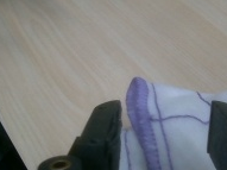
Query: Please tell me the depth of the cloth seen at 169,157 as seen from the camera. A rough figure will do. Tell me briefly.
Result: Depth: 152 mm.
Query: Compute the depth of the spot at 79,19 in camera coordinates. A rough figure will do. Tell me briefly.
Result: Roughly 245 mm.
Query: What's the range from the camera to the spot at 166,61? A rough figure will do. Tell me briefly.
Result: The spot at 166,61 sits about 209 mm away.
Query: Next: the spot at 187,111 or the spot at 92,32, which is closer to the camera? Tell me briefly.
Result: That's the spot at 187,111.
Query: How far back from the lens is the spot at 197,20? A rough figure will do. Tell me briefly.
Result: Depth: 231 mm.
